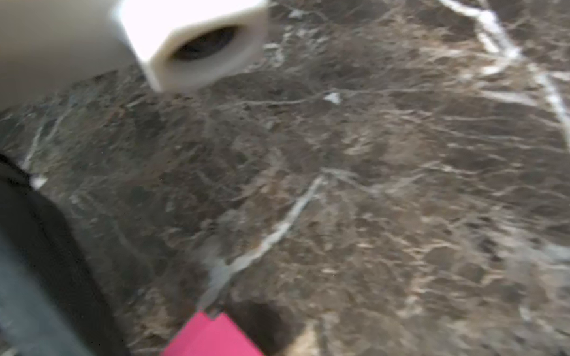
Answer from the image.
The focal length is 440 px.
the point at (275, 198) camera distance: 16.1 cm
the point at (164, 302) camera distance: 15.1 cm
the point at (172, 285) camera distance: 15.5 cm
